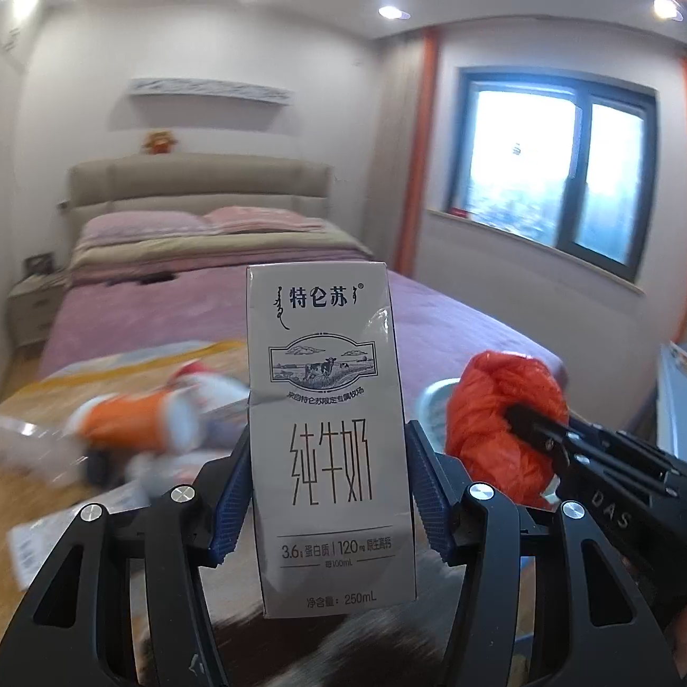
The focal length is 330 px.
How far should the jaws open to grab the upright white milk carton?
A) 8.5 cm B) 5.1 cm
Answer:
B
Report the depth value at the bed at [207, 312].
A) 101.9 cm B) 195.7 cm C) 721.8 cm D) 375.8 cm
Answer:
A
